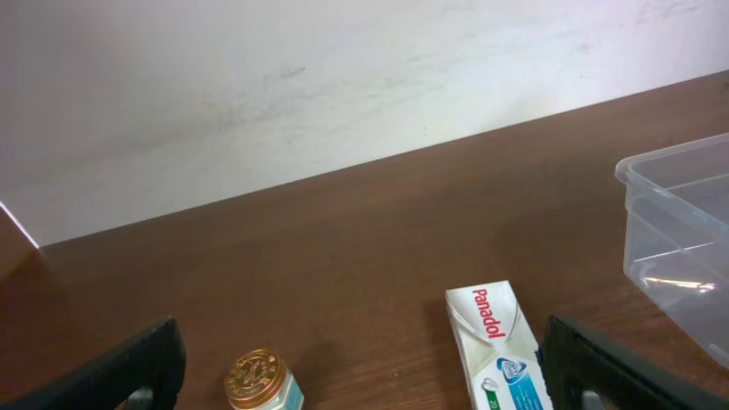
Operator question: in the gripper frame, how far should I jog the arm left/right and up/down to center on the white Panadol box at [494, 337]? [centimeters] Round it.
Right by 9 cm, down by 12 cm.

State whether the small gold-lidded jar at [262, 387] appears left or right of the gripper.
Left.

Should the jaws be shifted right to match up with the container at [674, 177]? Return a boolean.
True

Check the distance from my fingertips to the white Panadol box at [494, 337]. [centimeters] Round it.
19 cm.

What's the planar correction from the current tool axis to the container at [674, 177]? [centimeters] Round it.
Right by 23 cm, down by 3 cm.

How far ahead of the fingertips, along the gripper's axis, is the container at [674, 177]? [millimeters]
188 mm.

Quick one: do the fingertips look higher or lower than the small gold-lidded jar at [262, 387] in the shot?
Higher.

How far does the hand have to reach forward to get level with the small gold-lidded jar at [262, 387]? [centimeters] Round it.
9 cm.

